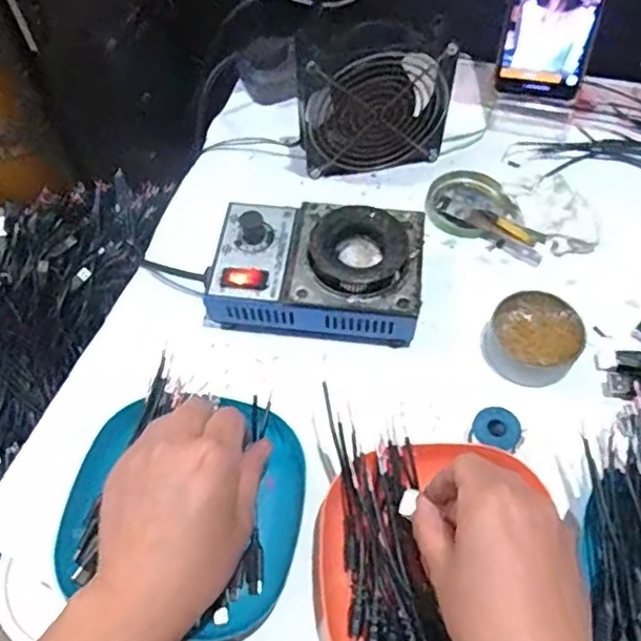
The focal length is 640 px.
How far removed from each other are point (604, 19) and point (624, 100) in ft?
0.31

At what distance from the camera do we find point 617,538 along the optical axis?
0.36 m

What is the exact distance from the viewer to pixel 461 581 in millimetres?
303

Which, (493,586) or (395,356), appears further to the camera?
(395,356)

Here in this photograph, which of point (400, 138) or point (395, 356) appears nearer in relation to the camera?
point (395, 356)

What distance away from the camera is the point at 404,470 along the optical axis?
38.6 centimetres

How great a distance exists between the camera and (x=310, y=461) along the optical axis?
1.400 feet

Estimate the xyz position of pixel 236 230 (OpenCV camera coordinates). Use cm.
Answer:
(-6.2, -6.7, 47.6)

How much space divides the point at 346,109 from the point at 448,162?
0.11 meters

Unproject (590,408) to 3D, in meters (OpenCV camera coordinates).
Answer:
(0.185, 0.060, 0.440)

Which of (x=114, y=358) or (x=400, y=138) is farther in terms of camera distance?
(x=400, y=138)

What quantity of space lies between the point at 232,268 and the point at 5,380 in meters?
0.43

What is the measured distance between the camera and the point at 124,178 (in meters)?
0.80

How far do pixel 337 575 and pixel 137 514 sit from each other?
0.12 meters

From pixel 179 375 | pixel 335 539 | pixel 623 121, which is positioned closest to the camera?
pixel 335 539

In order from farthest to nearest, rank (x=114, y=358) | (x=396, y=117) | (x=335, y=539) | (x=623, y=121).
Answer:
(x=623, y=121), (x=396, y=117), (x=114, y=358), (x=335, y=539)

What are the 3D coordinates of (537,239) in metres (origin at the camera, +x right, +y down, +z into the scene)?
(0.165, -0.062, 0.489)

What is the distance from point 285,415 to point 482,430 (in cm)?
13.0

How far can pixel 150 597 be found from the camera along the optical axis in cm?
30.0

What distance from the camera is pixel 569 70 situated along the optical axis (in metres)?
0.56

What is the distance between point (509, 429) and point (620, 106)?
35.9cm

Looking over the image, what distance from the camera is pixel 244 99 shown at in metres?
0.61

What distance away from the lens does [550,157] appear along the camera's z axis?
564 millimetres
